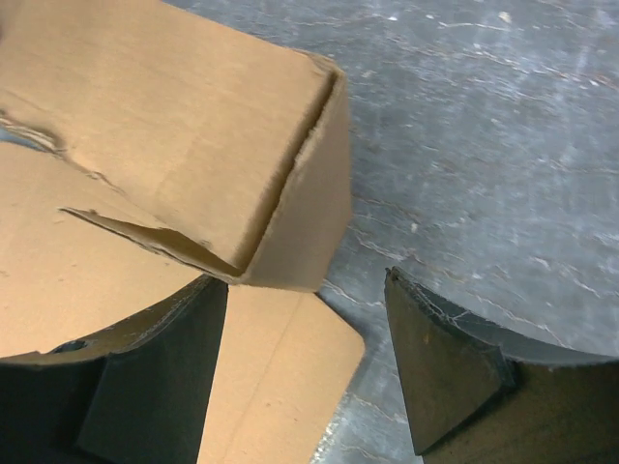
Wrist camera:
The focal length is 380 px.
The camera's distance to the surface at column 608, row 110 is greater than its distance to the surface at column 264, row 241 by 144 millimeters.
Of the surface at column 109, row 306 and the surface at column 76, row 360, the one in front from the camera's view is the surface at column 76, row 360.
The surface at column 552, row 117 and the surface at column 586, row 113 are 21 millimeters apart.
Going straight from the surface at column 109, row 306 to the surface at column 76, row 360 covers 276 millimeters.
